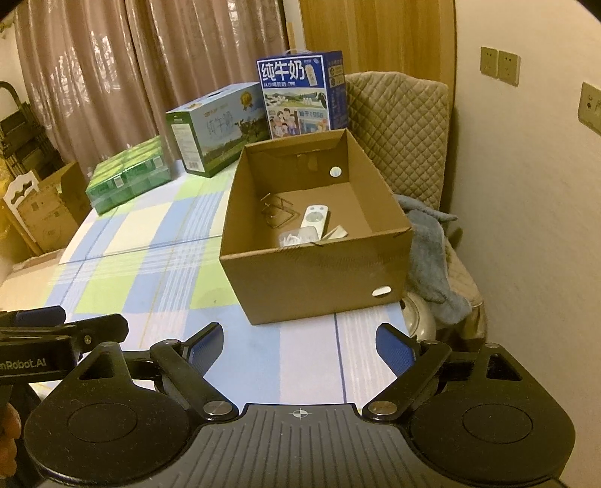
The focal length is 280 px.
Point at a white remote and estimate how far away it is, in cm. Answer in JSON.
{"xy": [316, 214], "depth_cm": 51.6}
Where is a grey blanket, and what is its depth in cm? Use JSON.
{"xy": [428, 277], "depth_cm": 74.4}
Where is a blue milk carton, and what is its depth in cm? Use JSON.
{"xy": [303, 87], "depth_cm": 62.9}
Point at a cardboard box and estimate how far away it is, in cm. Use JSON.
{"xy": [324, 277], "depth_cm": 32.3}
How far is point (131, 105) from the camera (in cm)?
134.7
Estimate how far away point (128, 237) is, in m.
0.596
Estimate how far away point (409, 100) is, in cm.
72.0
